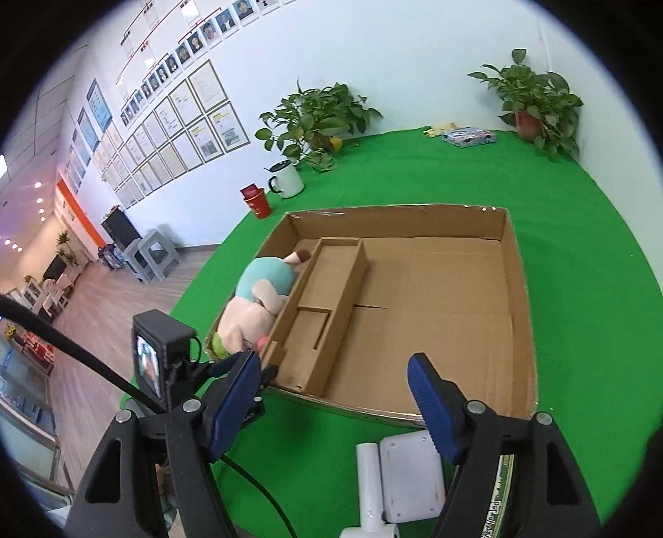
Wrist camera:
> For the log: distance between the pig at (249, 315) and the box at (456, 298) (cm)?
About 30.5 centimeters.
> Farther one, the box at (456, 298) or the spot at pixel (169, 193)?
My answer is the spot at pixel (169, 193).
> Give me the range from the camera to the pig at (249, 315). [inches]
It's 13.4 inches away.
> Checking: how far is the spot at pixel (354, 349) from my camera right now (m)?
Maybe 0.357 meters.
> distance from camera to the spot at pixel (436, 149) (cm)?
75.6 centimeters or so.
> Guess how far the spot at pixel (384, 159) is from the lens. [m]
The spot at pixel (384, 159) sits about 0.801 meters away.
